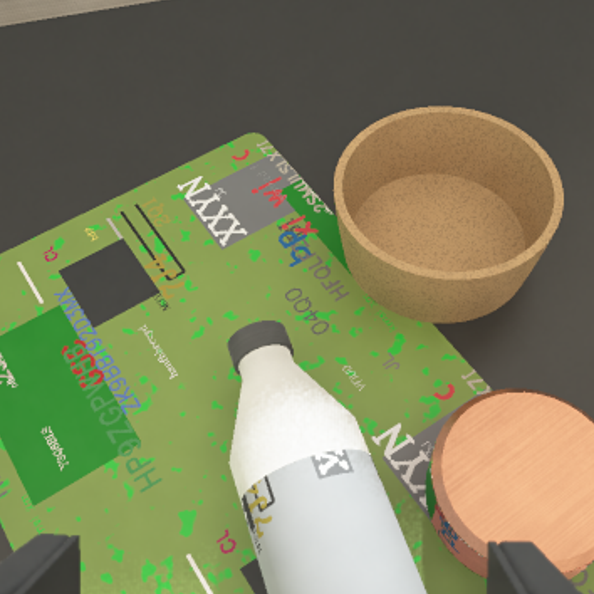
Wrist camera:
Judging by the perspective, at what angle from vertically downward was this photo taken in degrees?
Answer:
34°.
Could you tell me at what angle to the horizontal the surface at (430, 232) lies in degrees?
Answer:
0°.
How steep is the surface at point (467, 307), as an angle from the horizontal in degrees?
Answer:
82°.
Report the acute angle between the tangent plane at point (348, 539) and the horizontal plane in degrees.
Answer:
10°.
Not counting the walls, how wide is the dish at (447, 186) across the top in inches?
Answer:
4.3 inches.
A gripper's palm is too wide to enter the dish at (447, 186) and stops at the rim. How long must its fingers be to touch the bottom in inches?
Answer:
1.7 inches.
